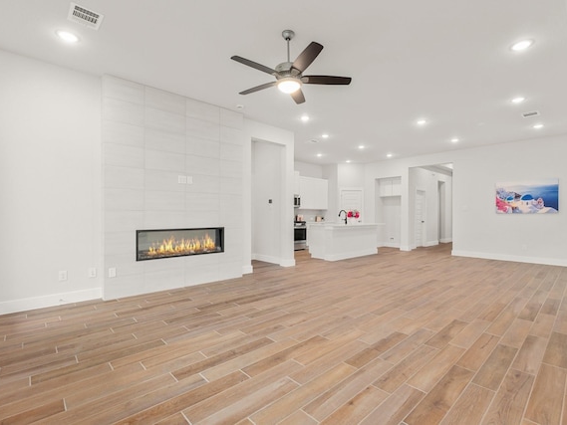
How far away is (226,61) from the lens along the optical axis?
138 inches

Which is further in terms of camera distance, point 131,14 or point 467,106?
point 467,106

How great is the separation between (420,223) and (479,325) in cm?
787

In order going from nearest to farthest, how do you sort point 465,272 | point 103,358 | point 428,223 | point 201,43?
point 103,358
point 201,43
point 465,272
point 428,223

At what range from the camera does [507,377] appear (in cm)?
199

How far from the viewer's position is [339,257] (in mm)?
7252

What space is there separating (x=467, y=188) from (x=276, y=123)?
565 cm

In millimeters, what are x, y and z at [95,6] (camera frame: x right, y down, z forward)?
(-1700, -1865, 2602)

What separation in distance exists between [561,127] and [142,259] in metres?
8.38

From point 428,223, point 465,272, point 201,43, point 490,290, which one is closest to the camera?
point 201,43

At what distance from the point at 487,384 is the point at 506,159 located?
713 cm

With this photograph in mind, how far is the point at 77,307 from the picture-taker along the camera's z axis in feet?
11.7

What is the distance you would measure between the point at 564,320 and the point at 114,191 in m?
5.66

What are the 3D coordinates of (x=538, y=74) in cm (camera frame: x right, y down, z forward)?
(334, -181, 363)

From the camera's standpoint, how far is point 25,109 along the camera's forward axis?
138 inches

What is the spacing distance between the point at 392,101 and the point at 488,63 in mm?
1441

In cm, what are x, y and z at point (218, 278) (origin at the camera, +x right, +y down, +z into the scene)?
(-112, 114, 493)

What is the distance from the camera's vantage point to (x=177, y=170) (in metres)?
4.50

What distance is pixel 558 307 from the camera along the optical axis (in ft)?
11.5

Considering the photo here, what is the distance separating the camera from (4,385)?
77.3 inches

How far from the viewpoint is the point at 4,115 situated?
11.1 ft

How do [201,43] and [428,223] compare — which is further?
[428,223]

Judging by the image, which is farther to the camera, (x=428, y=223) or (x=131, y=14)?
(x=428, y=223)
